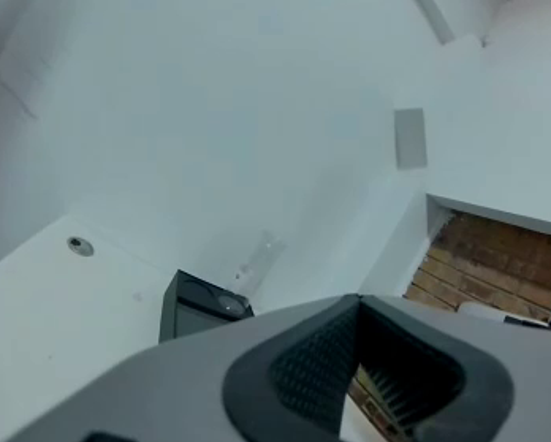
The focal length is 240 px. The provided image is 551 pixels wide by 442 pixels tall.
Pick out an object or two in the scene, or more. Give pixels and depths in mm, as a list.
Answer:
- black stand (201, 300): 558 mm

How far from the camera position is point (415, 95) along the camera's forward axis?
690 millimetres

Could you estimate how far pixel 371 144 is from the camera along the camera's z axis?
2.525ft

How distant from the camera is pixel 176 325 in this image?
455mm

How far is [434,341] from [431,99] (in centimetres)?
85.3

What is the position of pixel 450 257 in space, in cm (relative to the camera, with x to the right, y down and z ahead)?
(58.3, 14.7, 67.4)

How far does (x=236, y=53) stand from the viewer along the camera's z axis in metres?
0.579

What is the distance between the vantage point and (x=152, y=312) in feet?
1.875

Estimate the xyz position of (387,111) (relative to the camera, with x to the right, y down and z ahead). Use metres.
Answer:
(0.391, -0.404, 0.747)

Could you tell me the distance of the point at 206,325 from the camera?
50.6cm

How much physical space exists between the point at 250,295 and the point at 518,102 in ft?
3.825

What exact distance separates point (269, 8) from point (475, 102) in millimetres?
854

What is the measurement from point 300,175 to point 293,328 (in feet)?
2.216

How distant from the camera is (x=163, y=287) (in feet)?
2.191

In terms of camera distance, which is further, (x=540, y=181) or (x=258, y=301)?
(x=258, y=301)

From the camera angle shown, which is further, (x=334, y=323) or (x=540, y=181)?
(x=540, y=181)

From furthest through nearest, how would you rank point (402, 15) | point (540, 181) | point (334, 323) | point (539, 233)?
point (402, 15) → point (539, 233) → point (540, 181) → point (334, 323)

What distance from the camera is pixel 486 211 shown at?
20.52 inches
